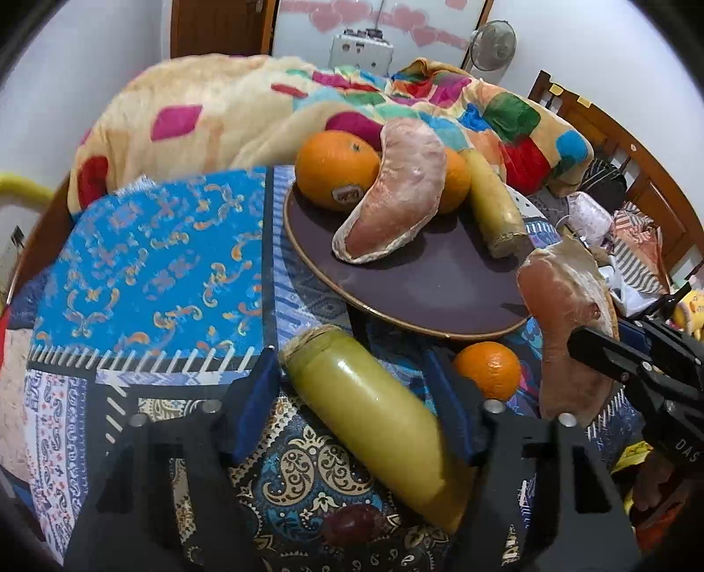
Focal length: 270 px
The real-world distance between the loose orange seen at (489, 370) and the point at (568, 358) is approximately 5.1 cm.
Between the loose orange seen at (489, 370) and the point at (270, 153), the one closer to the camera is the loose orange seen at (489, 370).
The point at (568, 358) has a depth from the camera of 10.3 cm.
In this photo, of the point at (509, 289) and the point at (465, 361), the one closer to the camera is the point at (465, 361).
Between the point at (177, 453) and the point at (293, 382), the object deeper in the scene is the point at (293, 382).
